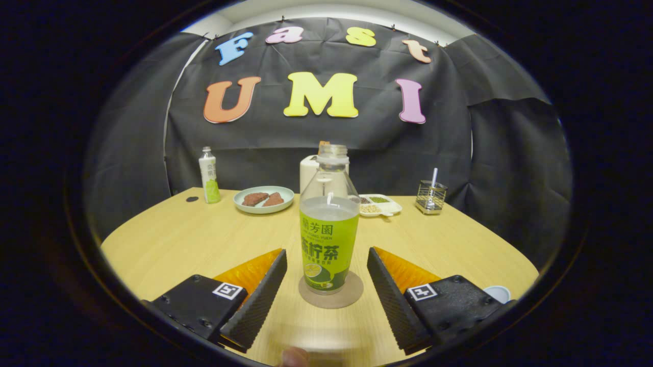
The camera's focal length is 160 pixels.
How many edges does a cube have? A cube has 12 edges.
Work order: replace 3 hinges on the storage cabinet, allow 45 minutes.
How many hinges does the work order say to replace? The work order says to replace 3 hinges.
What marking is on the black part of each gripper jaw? Each one has a square black-and-white printed marker on it.
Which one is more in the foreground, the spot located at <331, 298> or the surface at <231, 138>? The spot located at <331, 298>.
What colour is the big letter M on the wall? The big letter M is yellow.
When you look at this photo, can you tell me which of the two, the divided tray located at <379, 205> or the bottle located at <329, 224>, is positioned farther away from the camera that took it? The divided tray.
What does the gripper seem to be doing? Reaching for or releasing a bottle
